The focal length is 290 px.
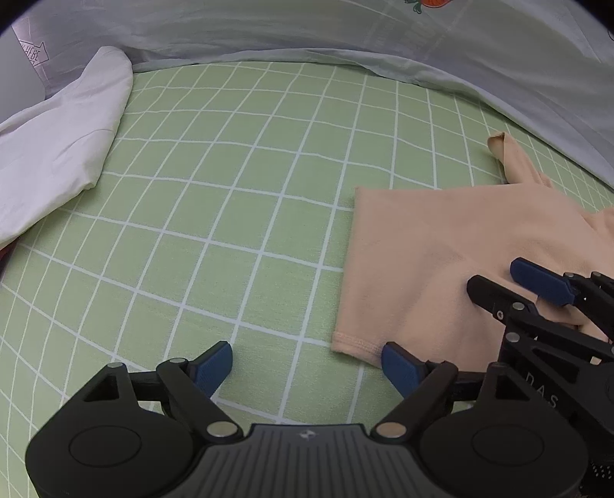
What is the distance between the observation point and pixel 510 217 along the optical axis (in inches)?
7.50

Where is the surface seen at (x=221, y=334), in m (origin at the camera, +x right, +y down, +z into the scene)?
(-0.051, 0.032, 0.166)

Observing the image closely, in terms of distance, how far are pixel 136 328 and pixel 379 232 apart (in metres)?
0.17

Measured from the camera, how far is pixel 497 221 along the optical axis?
0.19 meters

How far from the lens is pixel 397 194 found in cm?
20.6

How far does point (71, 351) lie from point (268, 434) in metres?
0.19

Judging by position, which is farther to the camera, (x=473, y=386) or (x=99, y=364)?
(x=99, y=364)

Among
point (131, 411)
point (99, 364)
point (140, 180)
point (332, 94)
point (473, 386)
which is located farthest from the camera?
point (332, 94)

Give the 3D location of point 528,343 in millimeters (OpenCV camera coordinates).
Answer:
(96, 27, 94)

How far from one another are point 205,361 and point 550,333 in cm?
15.5

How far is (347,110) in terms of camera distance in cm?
24.8

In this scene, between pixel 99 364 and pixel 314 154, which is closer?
pixel 99 364

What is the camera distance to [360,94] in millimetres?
262

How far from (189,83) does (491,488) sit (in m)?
0.41

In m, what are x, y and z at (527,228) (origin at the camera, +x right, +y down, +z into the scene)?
(0.182, -0.043, 0.183)

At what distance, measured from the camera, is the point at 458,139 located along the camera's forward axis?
0.24 meters

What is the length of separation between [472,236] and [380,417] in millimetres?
148

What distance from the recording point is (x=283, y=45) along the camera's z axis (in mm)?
279

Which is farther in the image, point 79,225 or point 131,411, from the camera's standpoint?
point 79,225

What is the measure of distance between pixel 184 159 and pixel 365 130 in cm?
16.5

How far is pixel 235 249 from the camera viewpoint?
18.7 centimetres

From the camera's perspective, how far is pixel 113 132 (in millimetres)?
226

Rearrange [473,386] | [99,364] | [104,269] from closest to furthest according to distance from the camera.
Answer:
[473,386]
[99,364]
[104,269]
